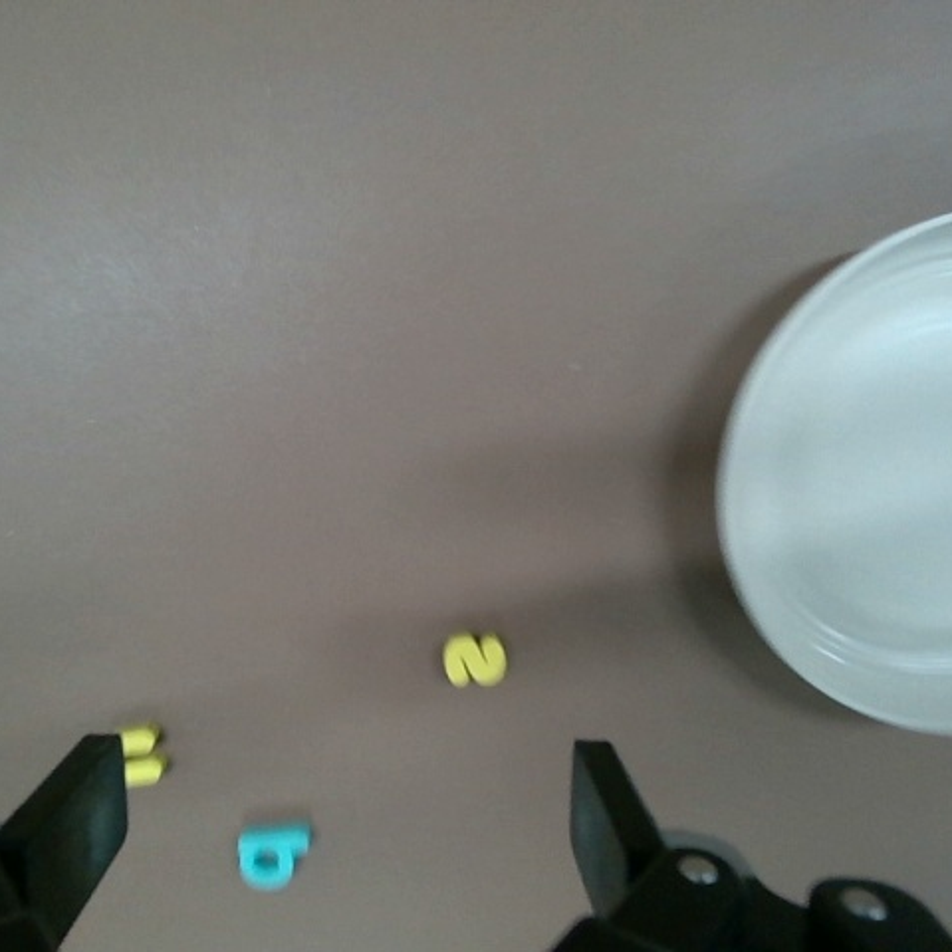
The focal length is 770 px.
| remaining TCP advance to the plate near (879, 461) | 14.3 cm |
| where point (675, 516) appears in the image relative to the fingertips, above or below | above |
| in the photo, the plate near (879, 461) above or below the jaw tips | above |
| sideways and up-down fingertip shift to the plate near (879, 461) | right: 20.0 cm / up: 5.1 cm |
